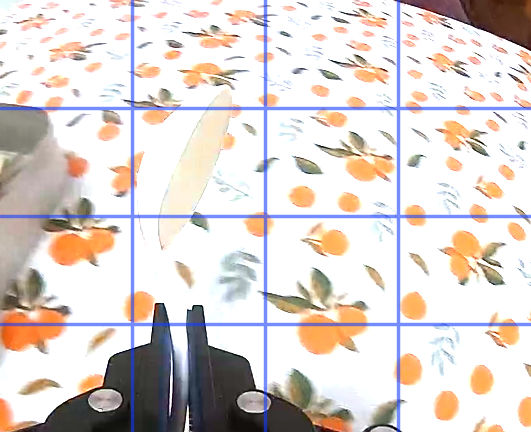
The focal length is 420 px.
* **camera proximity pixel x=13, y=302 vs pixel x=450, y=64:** Pixel x=13, y=302
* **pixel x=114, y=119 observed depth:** 32.7 centimetres
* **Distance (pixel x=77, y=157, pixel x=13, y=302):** 12.9 centimetres
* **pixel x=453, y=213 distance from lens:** 30.4 centimetres
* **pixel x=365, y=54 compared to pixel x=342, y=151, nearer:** Pixel x=342, y=151
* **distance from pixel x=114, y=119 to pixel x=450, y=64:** 38.9 centimetres
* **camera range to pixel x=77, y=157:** 30.0 centimetres
